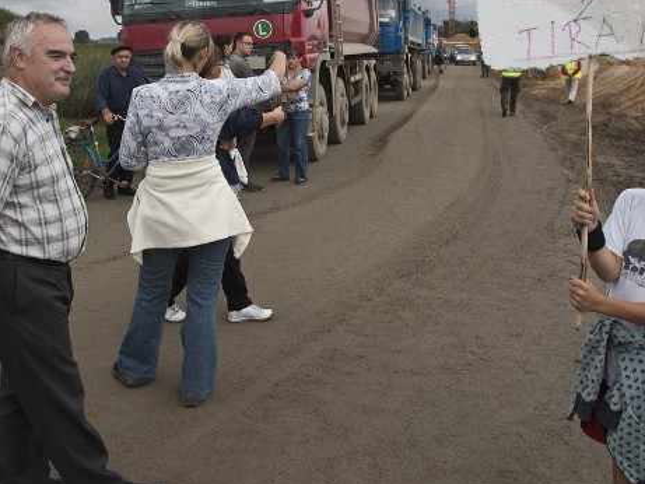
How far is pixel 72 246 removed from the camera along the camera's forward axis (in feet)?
8.48

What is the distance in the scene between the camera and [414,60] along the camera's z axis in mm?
25602

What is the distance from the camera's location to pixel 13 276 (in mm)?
2451

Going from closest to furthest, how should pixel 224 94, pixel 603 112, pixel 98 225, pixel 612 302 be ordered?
pixel 612 302 → pixel 224 94 → pixel 98 225 → pixel 603 112

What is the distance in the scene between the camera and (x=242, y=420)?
372 centimetres

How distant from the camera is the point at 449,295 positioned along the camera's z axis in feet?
17.9

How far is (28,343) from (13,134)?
2.55 ft

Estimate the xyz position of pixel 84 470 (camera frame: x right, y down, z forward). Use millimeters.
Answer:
(-950, 907, 2810)

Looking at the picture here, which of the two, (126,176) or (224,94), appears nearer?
(224,94)

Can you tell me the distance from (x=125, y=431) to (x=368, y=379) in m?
1.41

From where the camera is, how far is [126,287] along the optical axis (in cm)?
560

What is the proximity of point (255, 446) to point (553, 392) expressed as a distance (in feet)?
5.53

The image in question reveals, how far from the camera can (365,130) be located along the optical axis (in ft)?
48.6

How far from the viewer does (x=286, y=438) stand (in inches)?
140

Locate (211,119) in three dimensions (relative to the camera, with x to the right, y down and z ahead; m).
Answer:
(-0.57, -0.63, 3.52)

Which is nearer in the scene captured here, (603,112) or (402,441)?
(402,441)

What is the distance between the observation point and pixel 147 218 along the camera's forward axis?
3.57m

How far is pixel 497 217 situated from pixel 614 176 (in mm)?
3061

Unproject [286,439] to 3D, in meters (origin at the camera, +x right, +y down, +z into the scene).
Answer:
(-0.19, 0.97, 3.55)

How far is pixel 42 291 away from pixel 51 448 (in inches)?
26.4

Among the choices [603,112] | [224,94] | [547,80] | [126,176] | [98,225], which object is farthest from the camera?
[547,80]

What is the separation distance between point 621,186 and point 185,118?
714 centimetres
